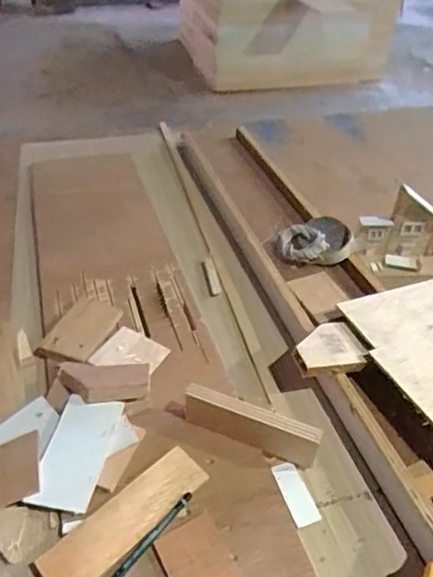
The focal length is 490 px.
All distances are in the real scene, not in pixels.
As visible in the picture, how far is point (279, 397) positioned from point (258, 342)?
9.2 centimetres

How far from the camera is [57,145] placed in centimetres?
102.5

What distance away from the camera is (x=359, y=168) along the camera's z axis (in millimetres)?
1110

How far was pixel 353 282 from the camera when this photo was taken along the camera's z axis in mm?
815

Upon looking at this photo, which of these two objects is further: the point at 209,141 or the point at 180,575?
the point at 209,141

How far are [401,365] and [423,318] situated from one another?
0.11 metres

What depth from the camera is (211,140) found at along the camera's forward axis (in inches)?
44.72

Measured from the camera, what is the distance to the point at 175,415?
59.2cm

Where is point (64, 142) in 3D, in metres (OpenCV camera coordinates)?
(-0.323, -0.311, 1.034)

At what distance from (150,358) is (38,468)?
19.0 centimetres

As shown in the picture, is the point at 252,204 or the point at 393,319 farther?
the point at 252,204

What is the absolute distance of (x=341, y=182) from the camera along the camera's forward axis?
42.21 inches

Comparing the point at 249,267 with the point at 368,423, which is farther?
the point at 249,267

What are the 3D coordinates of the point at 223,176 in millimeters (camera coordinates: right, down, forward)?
(16, -239, 1043)

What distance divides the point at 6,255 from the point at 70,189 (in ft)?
0.64

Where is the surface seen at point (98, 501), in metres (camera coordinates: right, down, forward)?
(-0.121, 0.218, 0.506)

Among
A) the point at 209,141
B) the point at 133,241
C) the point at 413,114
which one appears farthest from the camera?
the point at 413,114

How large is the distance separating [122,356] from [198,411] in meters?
0.14

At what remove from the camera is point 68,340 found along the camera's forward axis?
25.50 inches

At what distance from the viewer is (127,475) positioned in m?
0.53

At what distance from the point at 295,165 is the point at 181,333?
573 millimetres

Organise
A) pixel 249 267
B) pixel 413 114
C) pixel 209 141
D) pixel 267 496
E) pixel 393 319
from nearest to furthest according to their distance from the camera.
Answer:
pixel 267 496
pixel 393 319
pixel 249 267
pixel 209 141
pixel 413 114

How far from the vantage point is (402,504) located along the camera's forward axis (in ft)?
1.68
